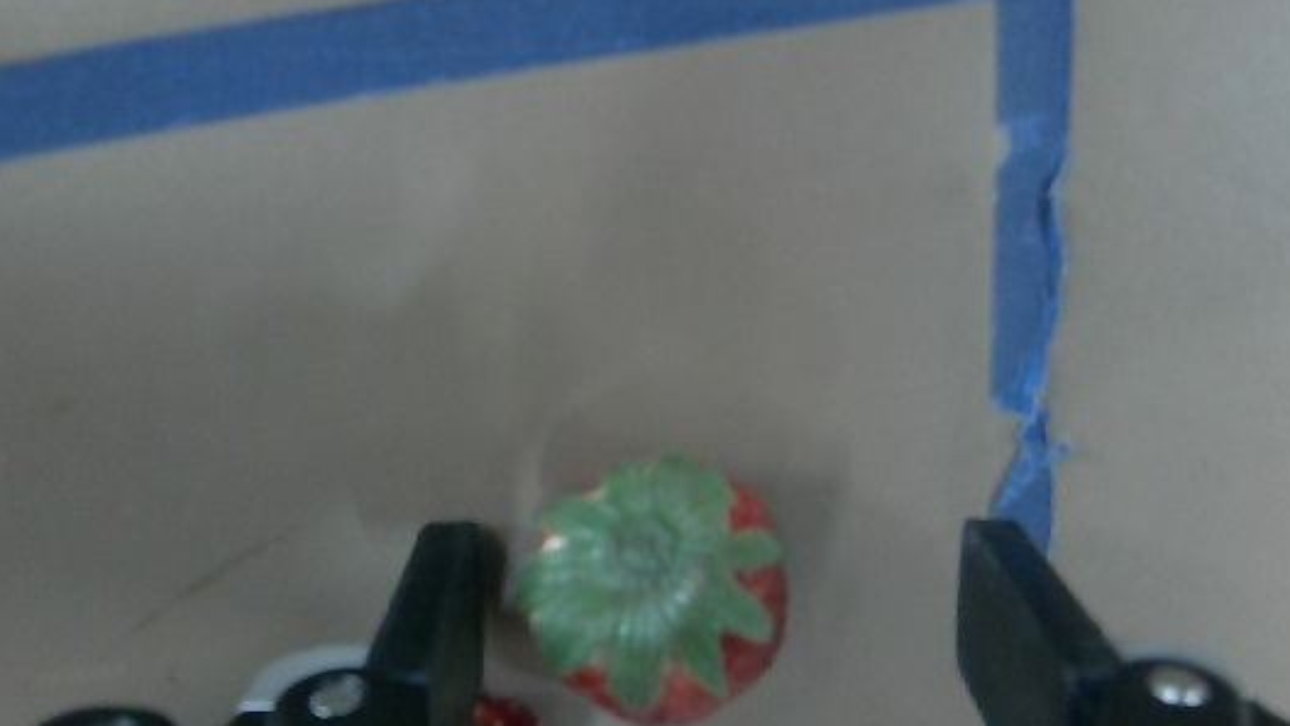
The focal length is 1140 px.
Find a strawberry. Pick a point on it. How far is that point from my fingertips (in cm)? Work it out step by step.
Where the fingertips would meet: at (722, 579), depth ≈ 15.9 cm
Strawberry: at (651, 592), depth ≈ 12.6 cm
Forward = object depth − fingertip depth = 12.6 − 15.9 = -3.3 cm
Right of the fingertips ≈ -1.0 cm
Down from the fingertips ≈ -0.7 cm
Distance = √(forward² + right² + down²) = √((-3.3)² + (-1.0)² + (-0.7)²) = 3.5 cm
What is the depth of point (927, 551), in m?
0.163
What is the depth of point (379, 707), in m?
0.107
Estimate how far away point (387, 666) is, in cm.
11.5
